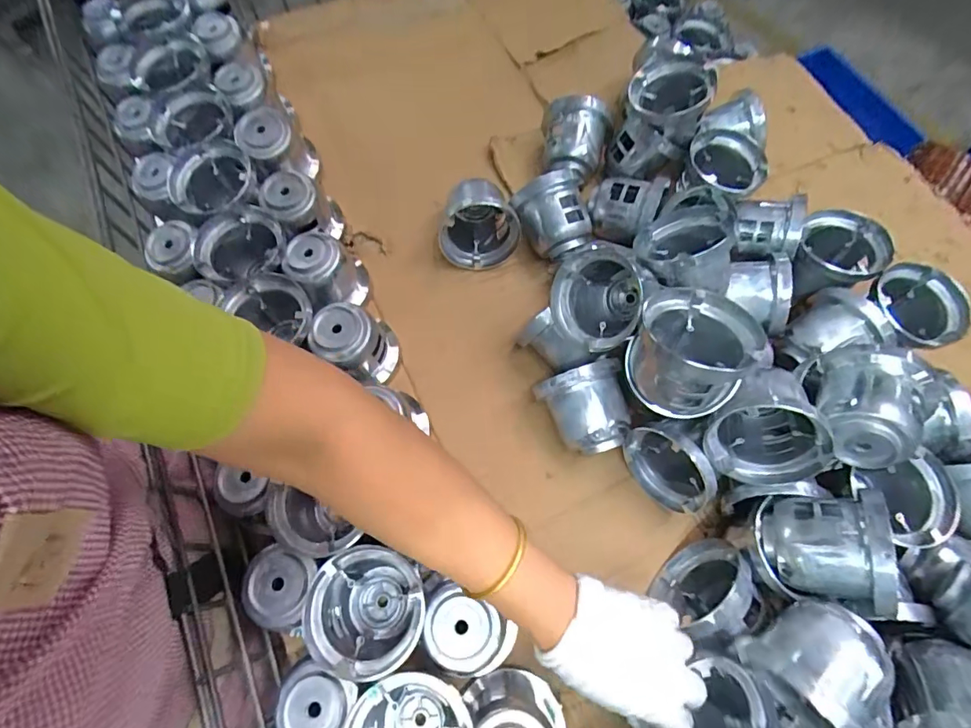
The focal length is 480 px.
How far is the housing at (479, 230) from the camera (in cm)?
56.3
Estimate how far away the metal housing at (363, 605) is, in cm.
41.0
